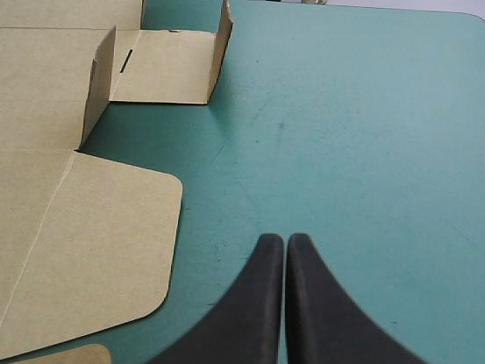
The gripper's remaining advance to be level with the box at (x=80, y=233) is 18.0 centimeters.
Relative to my fingers, the box at (x=80, y=233) is on my left.
